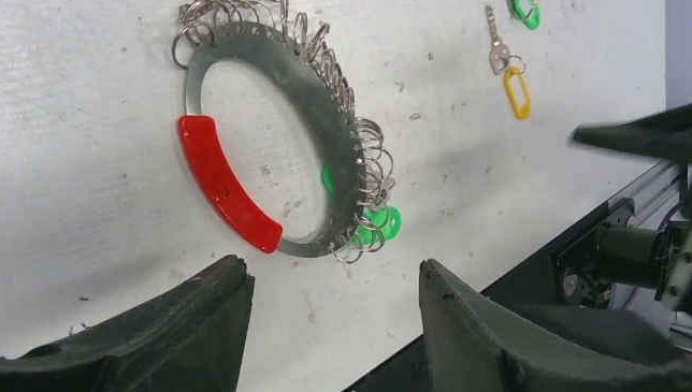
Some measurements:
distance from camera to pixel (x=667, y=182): 67.1 cm
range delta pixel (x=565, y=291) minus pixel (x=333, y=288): 18.8 cm
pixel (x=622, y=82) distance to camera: 54.0 cm
